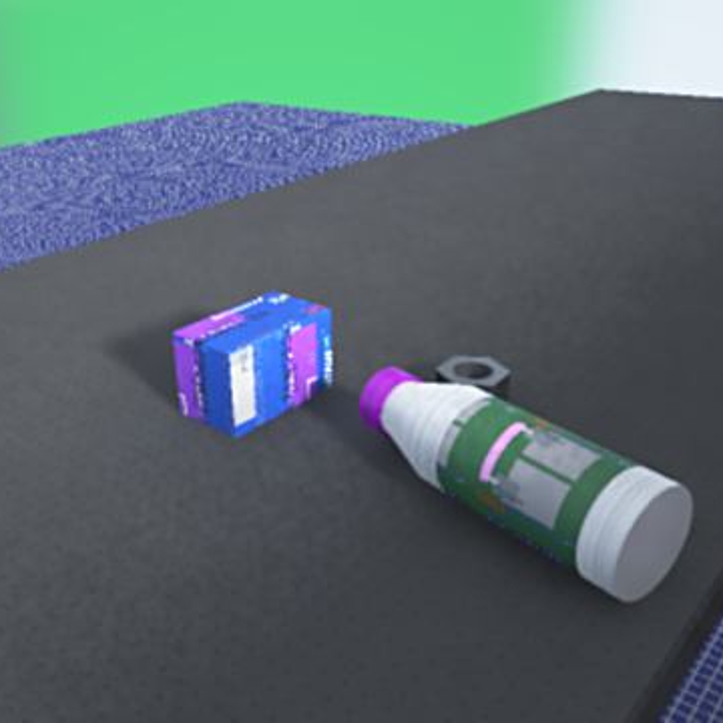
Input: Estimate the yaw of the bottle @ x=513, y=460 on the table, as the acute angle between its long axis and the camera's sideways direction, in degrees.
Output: Approx. 50 deg.
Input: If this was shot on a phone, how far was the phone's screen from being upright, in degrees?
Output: Approx. 25 deg.
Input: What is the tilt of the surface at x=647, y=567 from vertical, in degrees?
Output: Approx. 0 deg.
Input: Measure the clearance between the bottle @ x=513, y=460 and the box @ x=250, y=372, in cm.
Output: Approx. 5.2 centimetres.
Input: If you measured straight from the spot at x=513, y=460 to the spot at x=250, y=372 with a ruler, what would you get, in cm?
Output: Approx. 14.0 centimetres.
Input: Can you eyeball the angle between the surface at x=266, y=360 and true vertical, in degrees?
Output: Approx. 0 deg.
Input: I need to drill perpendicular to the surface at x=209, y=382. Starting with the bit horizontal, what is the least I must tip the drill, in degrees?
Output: Approx. 0 deg.
